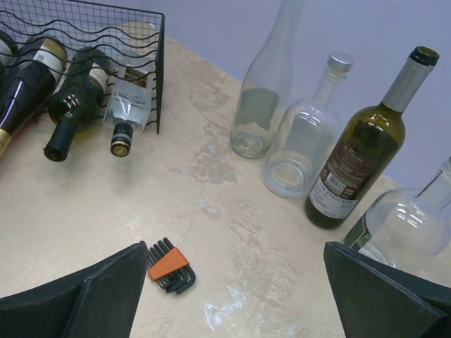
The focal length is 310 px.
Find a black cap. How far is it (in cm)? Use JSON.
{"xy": [423, 54], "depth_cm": 32.0}
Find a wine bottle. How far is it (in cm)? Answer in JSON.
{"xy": [373, 136], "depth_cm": 37.6}
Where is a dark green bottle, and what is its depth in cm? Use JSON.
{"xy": [76, 100], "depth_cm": 48.7}
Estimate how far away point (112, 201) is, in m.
0.457
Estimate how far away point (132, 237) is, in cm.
42.4
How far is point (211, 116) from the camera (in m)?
0.655
